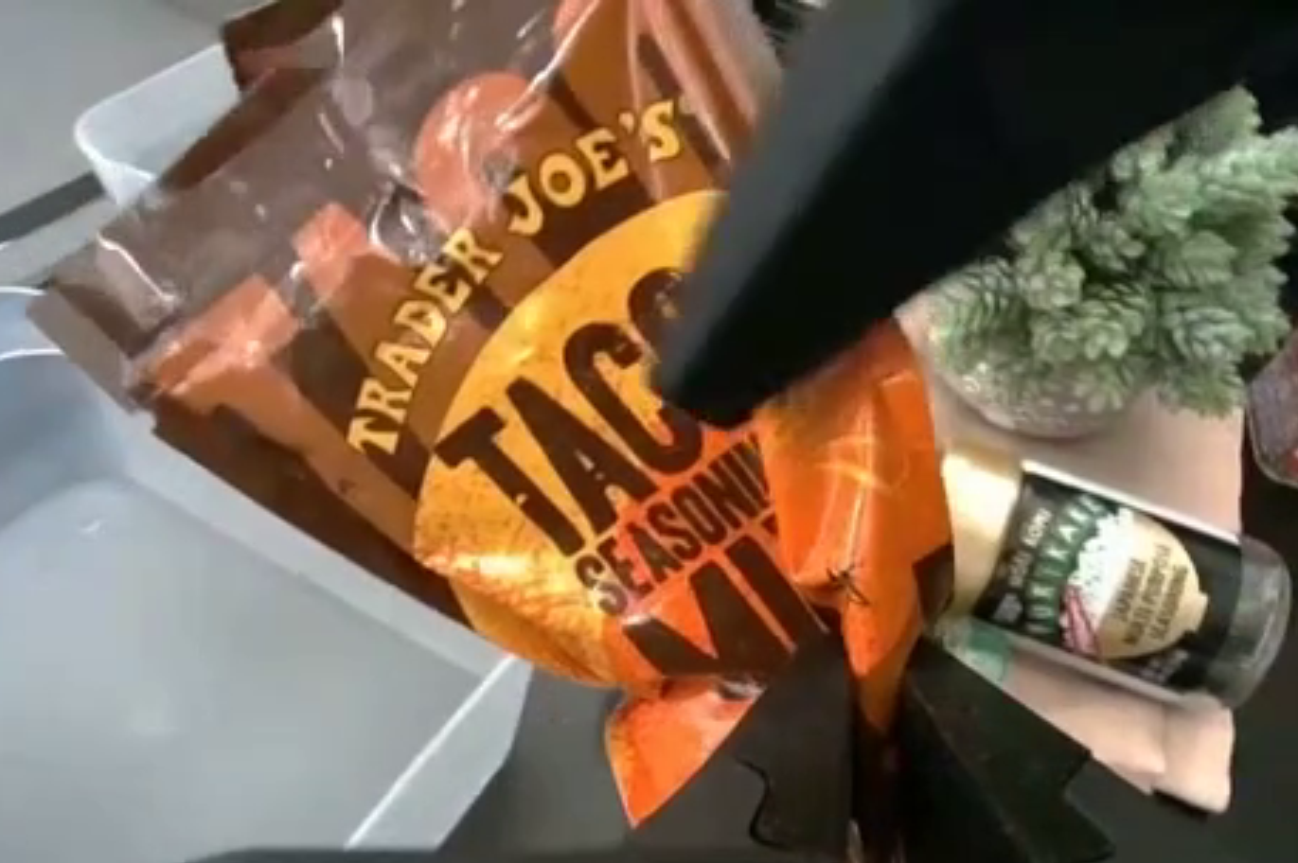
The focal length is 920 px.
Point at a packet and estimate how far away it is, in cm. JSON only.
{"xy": [376, 299], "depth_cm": 9.7}
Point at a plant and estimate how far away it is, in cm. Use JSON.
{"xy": [1123, 302], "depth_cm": 29.7}
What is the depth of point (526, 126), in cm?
9.1
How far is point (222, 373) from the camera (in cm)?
9.8
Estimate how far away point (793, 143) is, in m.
0.072
